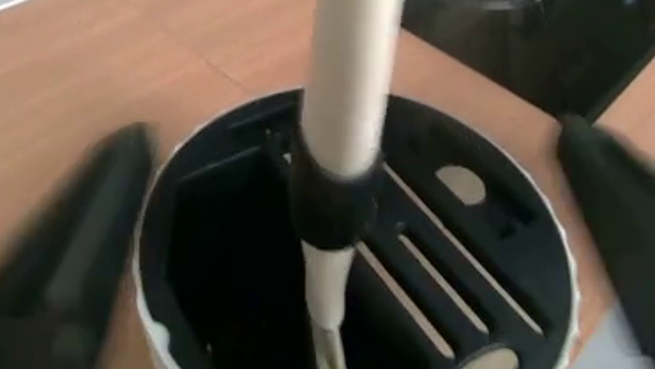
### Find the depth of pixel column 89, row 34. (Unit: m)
Around 0.536 metres

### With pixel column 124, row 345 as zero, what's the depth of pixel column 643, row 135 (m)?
Around 0.210 metres

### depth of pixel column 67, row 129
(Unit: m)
Around 0.453 metres

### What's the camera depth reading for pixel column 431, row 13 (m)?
Around 0.625 metres

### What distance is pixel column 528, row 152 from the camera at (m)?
Around 0.501 metres

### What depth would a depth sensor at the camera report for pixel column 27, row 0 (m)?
Around 0.562 metres

